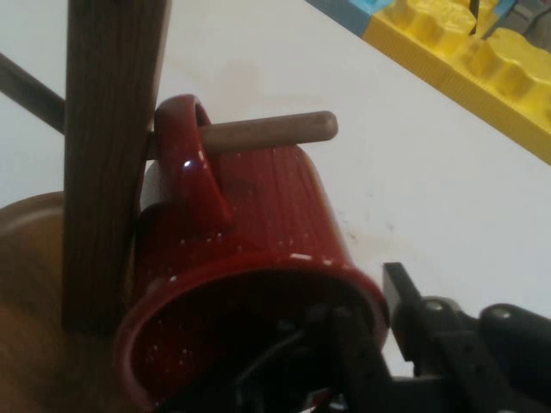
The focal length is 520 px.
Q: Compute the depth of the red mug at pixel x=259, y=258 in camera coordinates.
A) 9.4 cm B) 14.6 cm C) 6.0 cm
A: B)
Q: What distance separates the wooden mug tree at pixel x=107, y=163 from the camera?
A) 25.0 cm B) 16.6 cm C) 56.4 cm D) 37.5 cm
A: B)
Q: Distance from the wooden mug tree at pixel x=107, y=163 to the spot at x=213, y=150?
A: 3.4 cm
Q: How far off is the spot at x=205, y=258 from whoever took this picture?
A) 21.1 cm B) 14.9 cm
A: B)
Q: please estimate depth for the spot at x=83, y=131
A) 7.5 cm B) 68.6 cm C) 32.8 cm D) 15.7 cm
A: D)
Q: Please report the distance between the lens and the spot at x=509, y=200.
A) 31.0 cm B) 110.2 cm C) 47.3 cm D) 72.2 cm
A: C)
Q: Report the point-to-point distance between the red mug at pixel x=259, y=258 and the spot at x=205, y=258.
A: 1.6 cm
